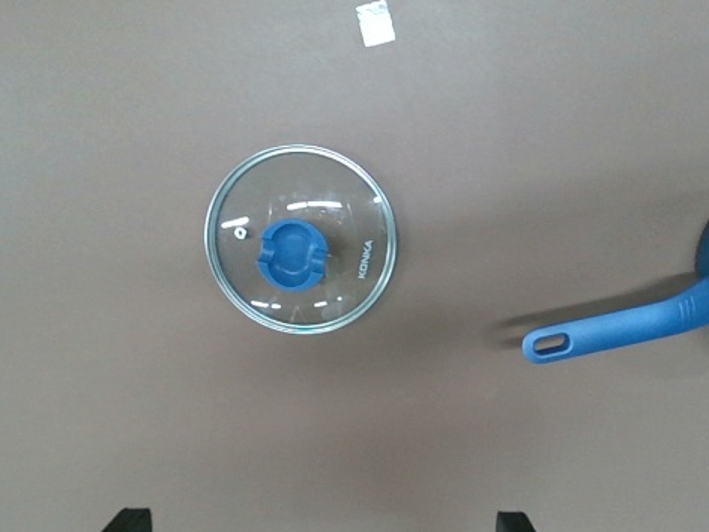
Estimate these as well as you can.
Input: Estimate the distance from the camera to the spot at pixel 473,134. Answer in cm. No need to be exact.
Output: 50 centimetres.
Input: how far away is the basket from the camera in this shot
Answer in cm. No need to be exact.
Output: This photo doesn't show any basket.
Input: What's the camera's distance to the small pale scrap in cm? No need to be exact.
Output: 49 centimetres.
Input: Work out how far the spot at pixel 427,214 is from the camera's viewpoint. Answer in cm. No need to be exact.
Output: 52 centimetres.
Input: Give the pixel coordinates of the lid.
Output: 302,238
